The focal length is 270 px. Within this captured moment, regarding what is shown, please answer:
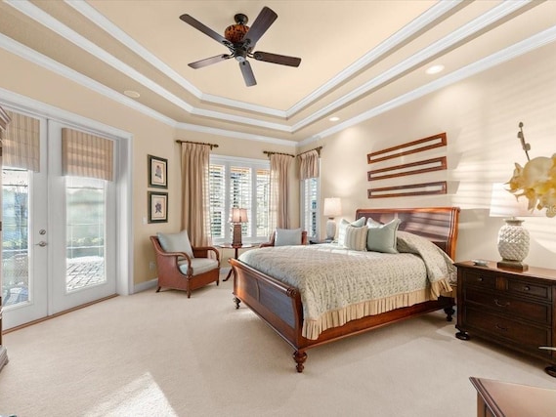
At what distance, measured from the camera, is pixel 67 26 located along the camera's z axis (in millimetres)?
2624

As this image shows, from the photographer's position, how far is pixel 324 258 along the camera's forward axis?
9.02ft

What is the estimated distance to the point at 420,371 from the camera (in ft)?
7.13

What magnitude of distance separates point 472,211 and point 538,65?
61.9 inches

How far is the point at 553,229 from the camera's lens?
8.24ft

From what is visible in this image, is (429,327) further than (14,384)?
Yes

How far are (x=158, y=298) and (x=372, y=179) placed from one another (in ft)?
12.7

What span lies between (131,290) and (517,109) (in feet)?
18.1

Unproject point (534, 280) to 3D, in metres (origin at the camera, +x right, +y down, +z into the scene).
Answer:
(2.14, 0.61, 2.20)

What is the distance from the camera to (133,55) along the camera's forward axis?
311 cm

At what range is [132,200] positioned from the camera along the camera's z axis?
4.17 meters

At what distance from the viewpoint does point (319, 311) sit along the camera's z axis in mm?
2237

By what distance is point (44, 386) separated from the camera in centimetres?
202

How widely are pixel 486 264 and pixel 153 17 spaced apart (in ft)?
13.5

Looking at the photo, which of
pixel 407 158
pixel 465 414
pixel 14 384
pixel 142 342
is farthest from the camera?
pixel 407 158

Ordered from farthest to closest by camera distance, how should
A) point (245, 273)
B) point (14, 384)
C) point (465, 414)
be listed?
point (245, 273) → point (14, 384) → point (465, 414)

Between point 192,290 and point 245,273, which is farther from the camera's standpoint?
point 192,290

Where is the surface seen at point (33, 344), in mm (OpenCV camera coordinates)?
(-2390, 1330, 2618)

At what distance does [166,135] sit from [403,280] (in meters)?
4.45

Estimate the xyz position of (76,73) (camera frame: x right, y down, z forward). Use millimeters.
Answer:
(-2507, -1678, 3330)

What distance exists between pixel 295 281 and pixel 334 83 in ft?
9.90

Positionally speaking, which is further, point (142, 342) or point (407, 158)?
point (407, 158)

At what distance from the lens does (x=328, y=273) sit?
2384mm
